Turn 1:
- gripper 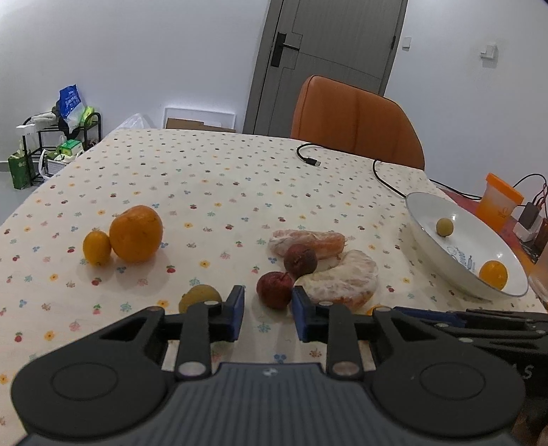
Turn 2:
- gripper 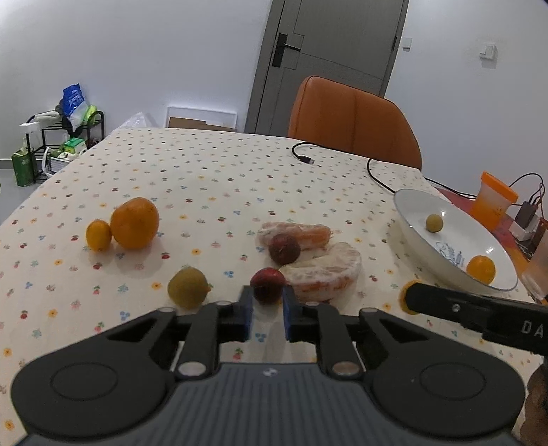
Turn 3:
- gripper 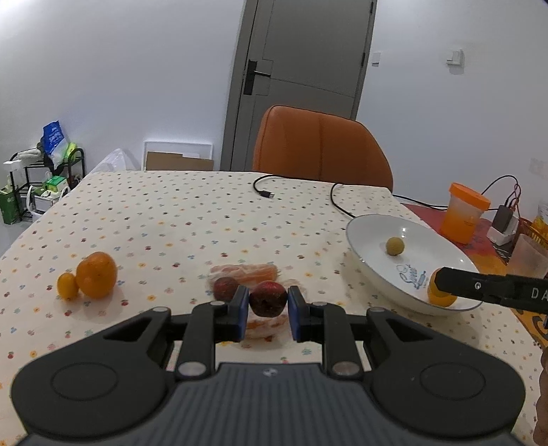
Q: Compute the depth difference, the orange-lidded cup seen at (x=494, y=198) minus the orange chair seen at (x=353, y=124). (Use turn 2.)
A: Just about -295 millimeters.
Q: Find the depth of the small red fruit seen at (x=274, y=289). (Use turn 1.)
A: Its depth is about 164 millimeters.
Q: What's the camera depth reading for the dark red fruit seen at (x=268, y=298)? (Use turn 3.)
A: Its depth is about 138 millimeters.
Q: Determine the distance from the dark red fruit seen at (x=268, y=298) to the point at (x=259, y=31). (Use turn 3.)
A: approx 1714 millimeters
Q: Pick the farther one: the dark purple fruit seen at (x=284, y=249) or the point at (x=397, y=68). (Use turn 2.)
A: That would be the point at (x=397, y=68).
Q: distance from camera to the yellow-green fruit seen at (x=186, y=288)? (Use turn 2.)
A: Maybe 152 millimeters.
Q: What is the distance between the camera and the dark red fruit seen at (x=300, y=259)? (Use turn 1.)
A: I'd say 193 millimeters.
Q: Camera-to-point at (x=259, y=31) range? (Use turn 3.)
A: About 1324 millimeters.
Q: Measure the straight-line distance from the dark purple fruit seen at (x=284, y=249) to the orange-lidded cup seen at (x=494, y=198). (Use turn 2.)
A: My estimate is 488 millimeters.
